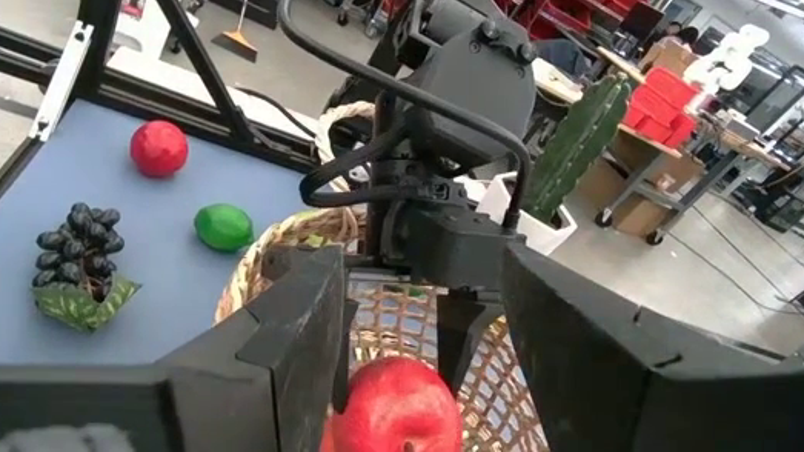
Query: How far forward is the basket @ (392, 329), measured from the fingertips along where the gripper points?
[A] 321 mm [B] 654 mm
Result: A
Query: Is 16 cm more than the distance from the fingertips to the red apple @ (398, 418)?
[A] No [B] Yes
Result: A
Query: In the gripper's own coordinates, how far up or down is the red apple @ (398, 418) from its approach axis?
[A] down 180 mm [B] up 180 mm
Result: A
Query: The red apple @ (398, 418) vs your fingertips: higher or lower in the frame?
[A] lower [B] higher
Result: A
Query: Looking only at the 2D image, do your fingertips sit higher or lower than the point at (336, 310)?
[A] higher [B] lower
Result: A
